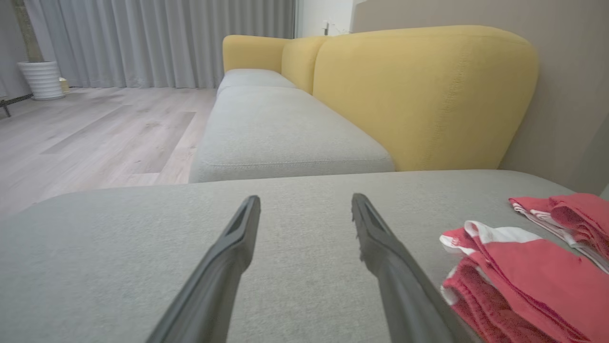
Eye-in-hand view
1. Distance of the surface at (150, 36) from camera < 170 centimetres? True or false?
False.
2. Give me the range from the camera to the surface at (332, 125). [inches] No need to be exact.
I'd estimate 31 inches.
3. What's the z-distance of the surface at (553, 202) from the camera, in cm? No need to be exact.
Approximately 33 centimetres.
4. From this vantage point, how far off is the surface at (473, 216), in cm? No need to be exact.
Looks like 34 centimetres.
